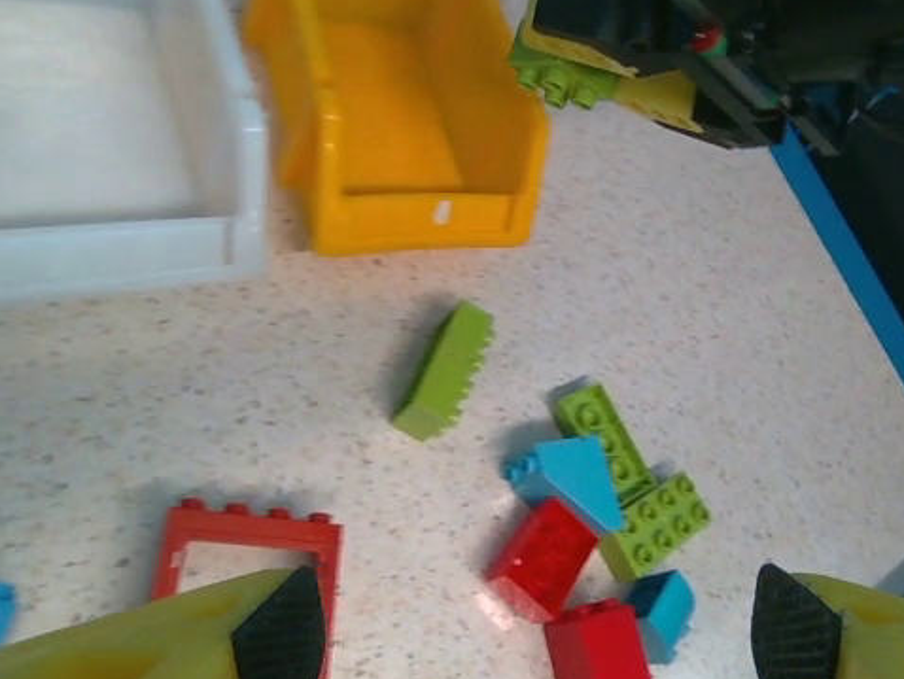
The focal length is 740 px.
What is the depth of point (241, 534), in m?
0.269
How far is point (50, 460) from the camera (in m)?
0.275
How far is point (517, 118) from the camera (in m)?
0.384
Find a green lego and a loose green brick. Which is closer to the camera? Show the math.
Green lego: at (558, 67), depth: about 27.2 cm
Loose green brick: at (443, 369), depth: about 34.1 cm
Compare the depths: 27.2 < 34.1
Closer to the camera: green lego
